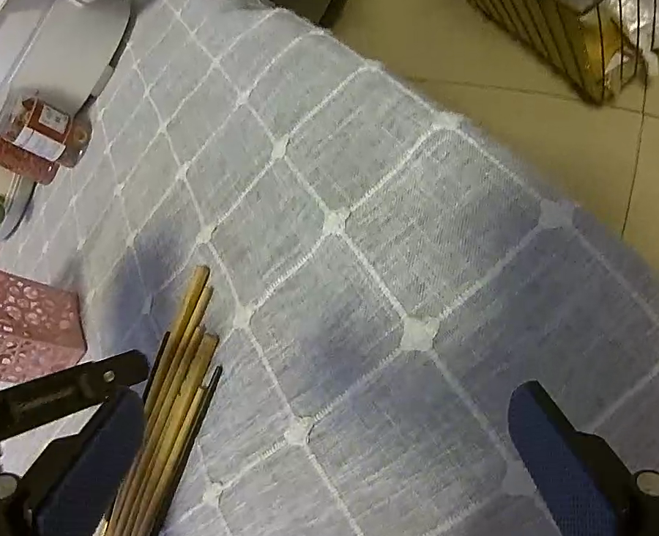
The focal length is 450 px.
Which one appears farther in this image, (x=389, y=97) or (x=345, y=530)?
(x=389, y=97)

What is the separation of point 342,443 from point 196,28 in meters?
0.376

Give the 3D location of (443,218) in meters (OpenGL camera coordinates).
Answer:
(0.048, 0.021, -0.186)

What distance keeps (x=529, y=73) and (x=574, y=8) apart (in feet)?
0.828

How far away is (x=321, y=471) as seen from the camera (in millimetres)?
187

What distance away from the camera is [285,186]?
247 mm

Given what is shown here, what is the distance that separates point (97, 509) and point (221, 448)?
155 mm

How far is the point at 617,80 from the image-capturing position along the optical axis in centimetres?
39.7

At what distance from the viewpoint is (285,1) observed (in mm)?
637

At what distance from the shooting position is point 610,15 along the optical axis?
325 millimetres

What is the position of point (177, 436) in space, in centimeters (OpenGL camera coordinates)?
(-9.0, -10.0, -24.4)

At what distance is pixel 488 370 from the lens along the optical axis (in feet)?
0.521

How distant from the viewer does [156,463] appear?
246mm

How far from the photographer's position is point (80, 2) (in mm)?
395

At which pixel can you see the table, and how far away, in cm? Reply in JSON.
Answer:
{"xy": [408, 235], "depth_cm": 19.3}

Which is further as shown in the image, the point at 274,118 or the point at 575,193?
the point at 575,193

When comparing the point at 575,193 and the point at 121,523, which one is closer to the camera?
the point at 121,523

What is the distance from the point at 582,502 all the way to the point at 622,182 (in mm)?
478
